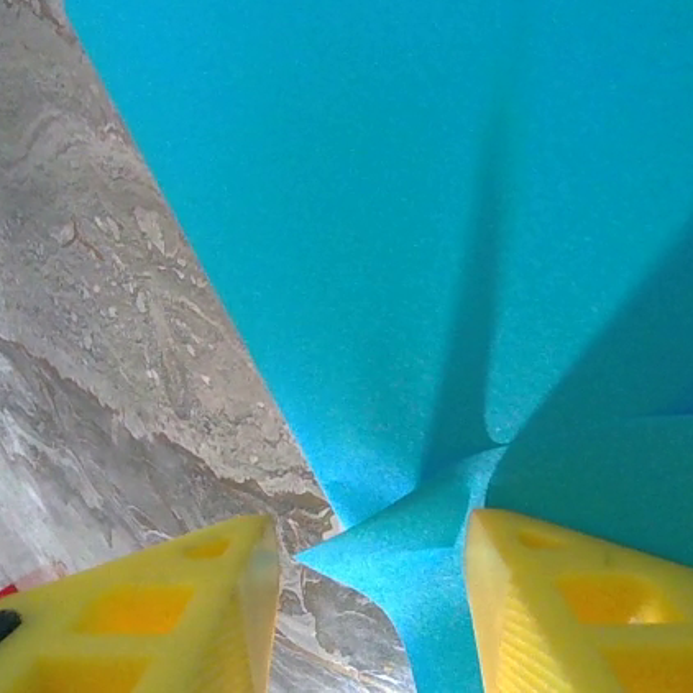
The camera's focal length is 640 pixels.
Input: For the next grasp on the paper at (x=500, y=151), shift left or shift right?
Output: right
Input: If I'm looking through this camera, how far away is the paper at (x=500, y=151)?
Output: about 6.9 cm
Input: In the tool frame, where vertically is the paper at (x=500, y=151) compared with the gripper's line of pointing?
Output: 5.7 cm up
